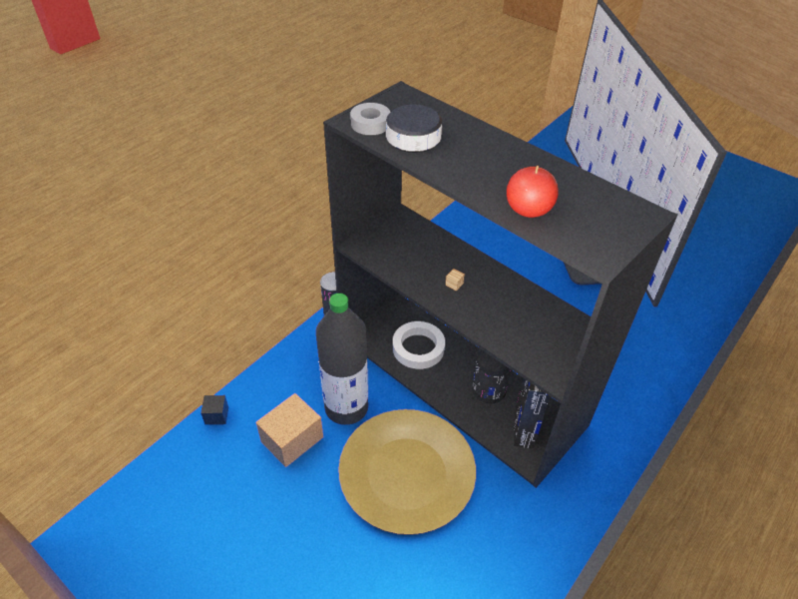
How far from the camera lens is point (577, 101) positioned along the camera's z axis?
1641 mm

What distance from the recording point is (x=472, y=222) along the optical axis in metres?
1.708

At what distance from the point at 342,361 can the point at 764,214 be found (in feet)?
4.204

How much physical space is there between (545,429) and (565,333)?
264 millimetres

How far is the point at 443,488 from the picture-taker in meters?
1.190

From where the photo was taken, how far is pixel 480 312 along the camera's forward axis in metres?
1.125

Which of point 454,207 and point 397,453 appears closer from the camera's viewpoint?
point 397,453

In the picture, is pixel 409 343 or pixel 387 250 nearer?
pixel 387 250

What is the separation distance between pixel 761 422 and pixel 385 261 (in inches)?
57.57

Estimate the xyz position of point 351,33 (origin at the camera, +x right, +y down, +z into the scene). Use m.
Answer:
(-0.272, -1.525, 3.763)

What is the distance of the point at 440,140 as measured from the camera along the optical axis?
1.015 m

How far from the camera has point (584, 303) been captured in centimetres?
151.5

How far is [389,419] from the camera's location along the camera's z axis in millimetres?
1271

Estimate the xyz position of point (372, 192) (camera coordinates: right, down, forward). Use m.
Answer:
(-0.050, -0.201, 1.231)

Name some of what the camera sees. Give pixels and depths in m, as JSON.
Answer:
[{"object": "box", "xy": [289, 429], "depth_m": 1.193}, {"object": "monitor", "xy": [640, 137], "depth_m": 1.332}]

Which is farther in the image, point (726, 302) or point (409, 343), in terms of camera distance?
point (726, 302)

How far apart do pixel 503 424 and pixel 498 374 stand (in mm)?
109

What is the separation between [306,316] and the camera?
7.470 feet
